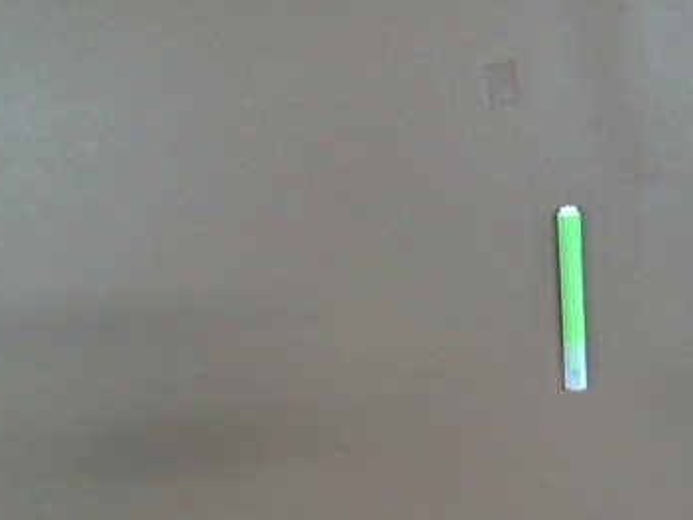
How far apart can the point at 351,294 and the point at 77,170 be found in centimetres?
21.9

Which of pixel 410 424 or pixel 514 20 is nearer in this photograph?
pixel 514 20

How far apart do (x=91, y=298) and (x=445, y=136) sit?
0.287 meters

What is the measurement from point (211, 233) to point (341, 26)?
0.173 metres

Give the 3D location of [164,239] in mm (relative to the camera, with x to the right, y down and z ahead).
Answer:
(-133, -14, 569)

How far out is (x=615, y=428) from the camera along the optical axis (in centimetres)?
55.1

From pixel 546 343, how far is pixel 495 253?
0.077m

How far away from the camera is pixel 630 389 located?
547mm

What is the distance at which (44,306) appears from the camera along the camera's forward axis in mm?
583

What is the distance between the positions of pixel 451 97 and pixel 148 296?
0.866 feet

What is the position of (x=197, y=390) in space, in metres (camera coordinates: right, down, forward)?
(-0.112, 0.099, 0.579)

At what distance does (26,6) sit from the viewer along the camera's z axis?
561 mm

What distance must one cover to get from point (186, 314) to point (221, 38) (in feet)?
0.654

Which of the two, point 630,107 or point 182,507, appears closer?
point 630,107

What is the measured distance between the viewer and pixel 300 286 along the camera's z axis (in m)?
0.563

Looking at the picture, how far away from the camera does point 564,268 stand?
53.7cm

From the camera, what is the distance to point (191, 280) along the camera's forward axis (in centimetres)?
57.1

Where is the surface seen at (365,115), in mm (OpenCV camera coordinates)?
(14, -101, 545)

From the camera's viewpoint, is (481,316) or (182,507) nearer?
(481,316)

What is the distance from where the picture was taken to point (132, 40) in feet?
1.824

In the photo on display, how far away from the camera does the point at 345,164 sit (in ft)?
1.806
